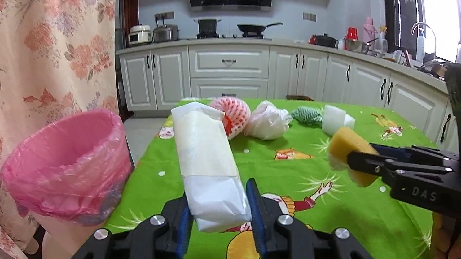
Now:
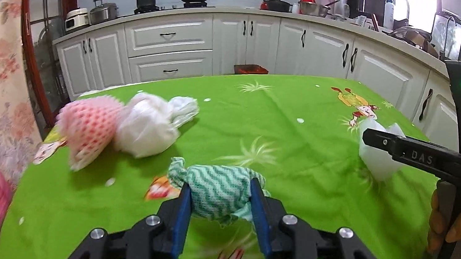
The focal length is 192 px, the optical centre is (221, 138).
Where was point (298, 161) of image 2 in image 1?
hidden
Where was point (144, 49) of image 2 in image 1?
[205, 72]
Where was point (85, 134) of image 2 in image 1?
[239, 117]
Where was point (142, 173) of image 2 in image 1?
[267, 147]
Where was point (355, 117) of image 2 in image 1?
[386, 133]
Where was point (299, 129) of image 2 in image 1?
hidden
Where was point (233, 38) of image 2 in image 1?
[286, 69]
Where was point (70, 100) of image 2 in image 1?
[127, 108]
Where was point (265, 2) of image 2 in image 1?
[314, 36]
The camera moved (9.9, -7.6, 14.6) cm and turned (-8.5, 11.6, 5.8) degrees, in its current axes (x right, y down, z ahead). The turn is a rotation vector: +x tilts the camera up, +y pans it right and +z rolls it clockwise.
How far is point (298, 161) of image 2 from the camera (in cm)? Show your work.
In image 1: hidden, so can't triangulate
Depth ≈ 20.6 cm
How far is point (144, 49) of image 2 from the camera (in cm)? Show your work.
In image 1: (205, 72)
Lens distortion: too large to triangulate
Depth ≈ 138.4 cm
